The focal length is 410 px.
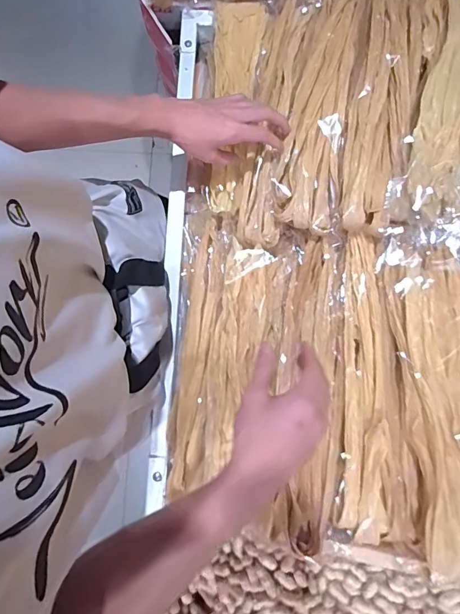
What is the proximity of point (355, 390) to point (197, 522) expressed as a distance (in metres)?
0.23

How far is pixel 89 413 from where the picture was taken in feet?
1.13

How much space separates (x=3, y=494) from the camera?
23.1cm

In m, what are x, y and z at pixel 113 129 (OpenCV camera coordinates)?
(-0.138, -0.214, 0.431)

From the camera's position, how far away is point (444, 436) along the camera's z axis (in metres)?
0.49

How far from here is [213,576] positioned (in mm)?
724

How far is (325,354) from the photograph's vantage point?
1.821 feet

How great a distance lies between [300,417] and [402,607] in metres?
0.40

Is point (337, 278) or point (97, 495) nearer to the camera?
point (97, 495)

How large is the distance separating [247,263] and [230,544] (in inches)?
16.78

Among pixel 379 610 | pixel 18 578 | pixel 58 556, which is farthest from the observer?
pixel 379 610

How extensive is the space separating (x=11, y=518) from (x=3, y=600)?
1.22 inches

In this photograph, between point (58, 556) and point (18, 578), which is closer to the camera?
point (18, 578)

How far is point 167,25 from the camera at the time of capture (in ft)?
2.16

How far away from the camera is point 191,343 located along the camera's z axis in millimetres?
596

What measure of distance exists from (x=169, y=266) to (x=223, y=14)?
41.4cm

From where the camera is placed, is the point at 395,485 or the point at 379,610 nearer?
the point at 395,485

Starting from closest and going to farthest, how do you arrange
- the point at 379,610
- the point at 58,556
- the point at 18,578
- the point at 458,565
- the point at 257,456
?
1. the point at 18,578
2. the point at 58,556
3. the point at 257,456
4. the point at 458,565
5. the point at 379,610

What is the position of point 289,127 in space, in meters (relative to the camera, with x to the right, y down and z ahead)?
(0.081, -0.258, 0.522)

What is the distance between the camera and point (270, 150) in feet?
1.80

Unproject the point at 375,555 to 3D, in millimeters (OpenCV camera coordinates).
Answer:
(157, 251, 546)

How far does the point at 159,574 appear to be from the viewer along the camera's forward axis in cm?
41.5

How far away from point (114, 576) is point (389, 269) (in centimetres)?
41.2
